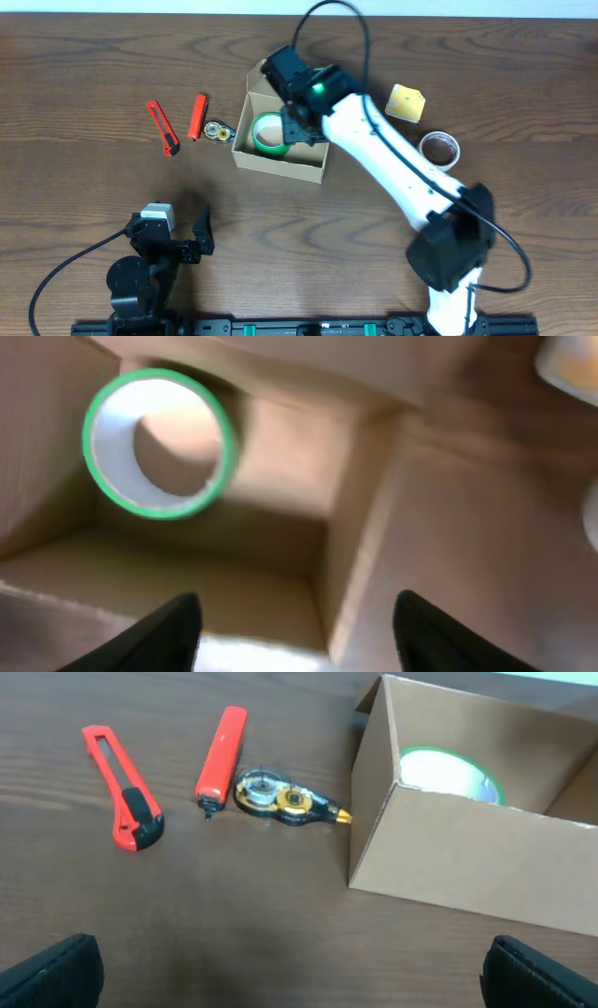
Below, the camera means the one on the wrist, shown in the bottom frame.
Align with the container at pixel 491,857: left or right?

That's right.

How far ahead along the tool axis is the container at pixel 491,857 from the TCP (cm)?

Estimated 14.2 cm.

